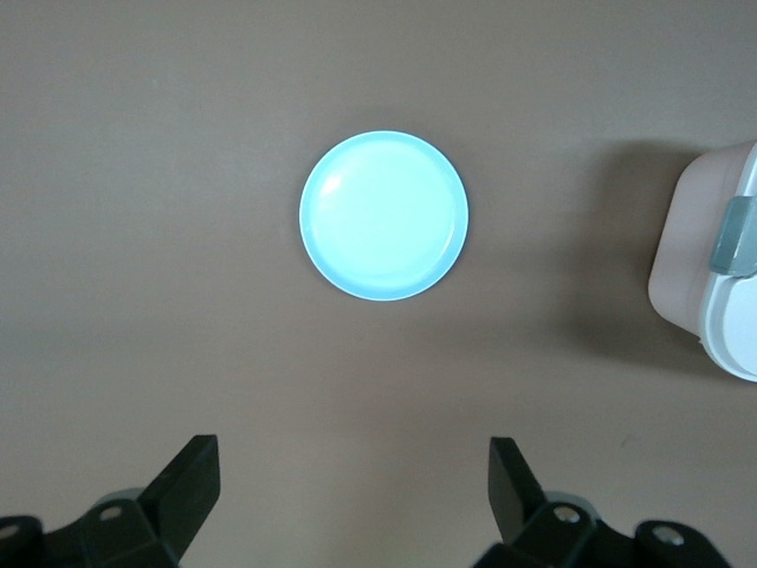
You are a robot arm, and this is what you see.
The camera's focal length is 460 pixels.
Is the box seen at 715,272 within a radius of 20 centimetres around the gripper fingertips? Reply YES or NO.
NO.
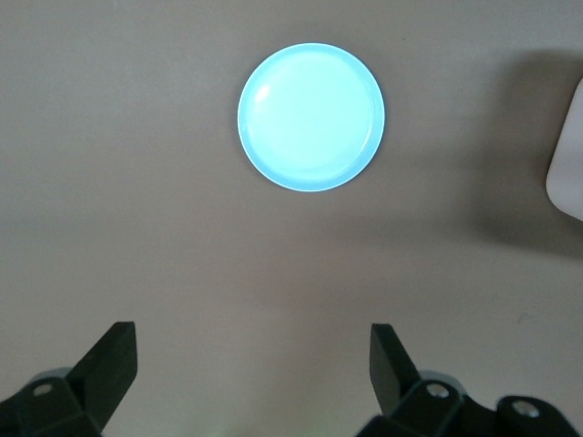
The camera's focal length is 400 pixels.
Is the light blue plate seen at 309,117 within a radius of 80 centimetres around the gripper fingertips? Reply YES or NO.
YES.
